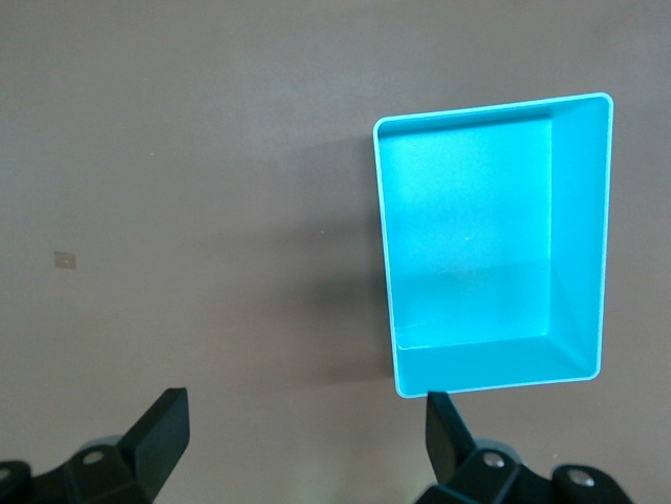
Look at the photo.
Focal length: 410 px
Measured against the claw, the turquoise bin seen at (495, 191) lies right.
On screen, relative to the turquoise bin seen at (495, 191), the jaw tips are lower.
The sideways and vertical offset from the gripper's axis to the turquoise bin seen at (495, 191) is 22 cm right and 10 cm up.
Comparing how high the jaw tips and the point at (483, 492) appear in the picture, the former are higher.
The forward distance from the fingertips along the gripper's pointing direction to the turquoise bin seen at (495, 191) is 37 cm.
